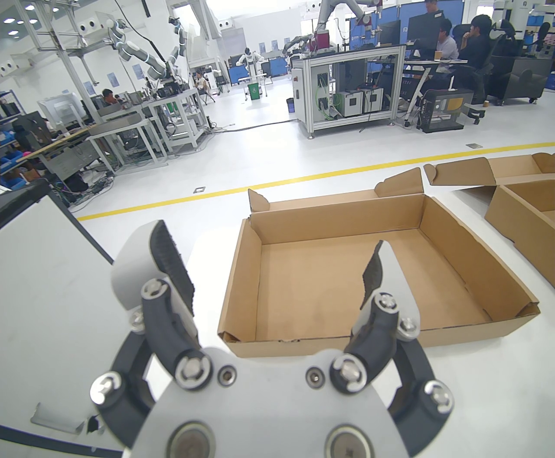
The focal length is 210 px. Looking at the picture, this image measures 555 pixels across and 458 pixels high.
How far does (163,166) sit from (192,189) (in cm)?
116.0

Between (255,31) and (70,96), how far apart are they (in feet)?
13.93

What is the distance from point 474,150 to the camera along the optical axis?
6.395ft

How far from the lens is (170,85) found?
10.292 ft

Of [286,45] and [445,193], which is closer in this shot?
[445,193]

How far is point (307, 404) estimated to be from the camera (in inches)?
1.99

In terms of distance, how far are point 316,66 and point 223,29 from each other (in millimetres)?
4364

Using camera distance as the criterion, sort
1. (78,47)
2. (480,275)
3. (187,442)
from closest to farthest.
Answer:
(187,442) < (480,275) < (78,47)

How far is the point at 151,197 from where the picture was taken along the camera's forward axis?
95.18 inches

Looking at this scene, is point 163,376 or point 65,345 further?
point 65,345

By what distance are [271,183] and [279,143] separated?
1.09m

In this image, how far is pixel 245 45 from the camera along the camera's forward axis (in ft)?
16.64

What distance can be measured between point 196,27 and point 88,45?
328.5 cm

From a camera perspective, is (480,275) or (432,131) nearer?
(480,275)

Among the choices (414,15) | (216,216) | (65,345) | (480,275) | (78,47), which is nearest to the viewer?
(480,275)

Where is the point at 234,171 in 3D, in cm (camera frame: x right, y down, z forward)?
(-42.7, -72.0, 248.9)

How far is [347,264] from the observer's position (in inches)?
13.25

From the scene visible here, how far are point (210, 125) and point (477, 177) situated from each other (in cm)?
436.6

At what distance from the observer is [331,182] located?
1937 mm

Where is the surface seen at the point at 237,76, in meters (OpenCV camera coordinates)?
(-0.934, -4.402, 5.708)

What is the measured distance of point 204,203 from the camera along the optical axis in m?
2.07

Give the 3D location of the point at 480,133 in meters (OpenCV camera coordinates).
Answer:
(2.421, -1.135, 2.187)

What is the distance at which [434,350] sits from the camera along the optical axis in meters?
0.22
